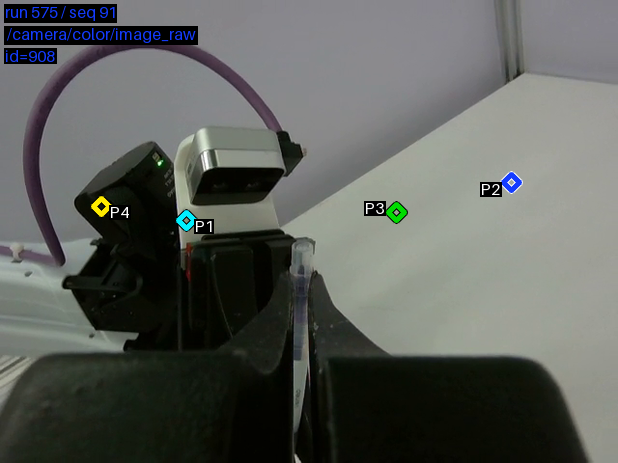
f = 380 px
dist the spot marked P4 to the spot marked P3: 437 mm
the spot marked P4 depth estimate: 241 mm
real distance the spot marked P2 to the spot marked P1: 487 mm
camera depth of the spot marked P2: 530 mm
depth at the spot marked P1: 199 mm
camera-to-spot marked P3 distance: 584 mm
